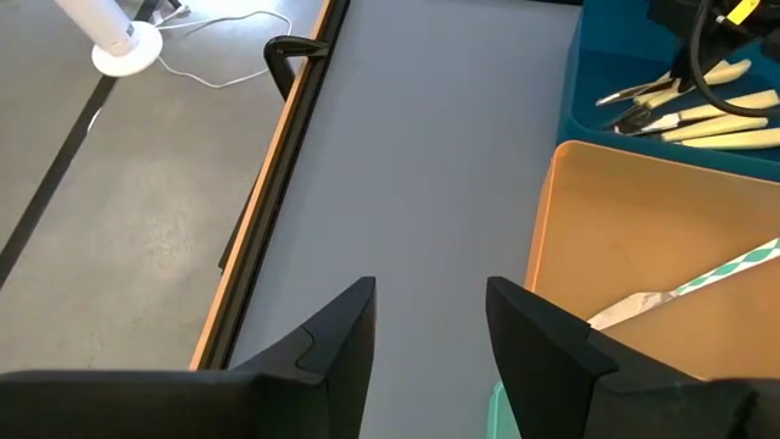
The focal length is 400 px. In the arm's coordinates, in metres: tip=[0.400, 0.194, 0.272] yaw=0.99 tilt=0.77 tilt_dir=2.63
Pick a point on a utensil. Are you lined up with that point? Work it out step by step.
Utensil: pixel (640, 303)
Going straight down, the gripper lands at: (426, 367)
Offset right in the picture ≈ 0.198 m
Offset up in the picture ≈ 0.053 m
Picture right, in the arm's axes = (cos(yaw), sin(yaw)) = (cos(0.99), sin(0.99)) = (0.549, 0.836)
Picture up, in the arm's axes = (-sin(yaw), cos(yaw)) = (-0.836, 0.549)
Move = offset right × picture right + offset up × picture up = 0.198 × (0.549, 0.836) + 0.053 × (-0.836, 0.549) = (0.064, 0.195) m
Target = tip + move = (0.400, 0.194) + (0.064, 0.195) = (0.464, 0.389) m
Distance to move = √(0.064² + 0.195²) = 0.205 m
Lined up (within 0.02 m)? 0.205 ≥ 0.02, so no
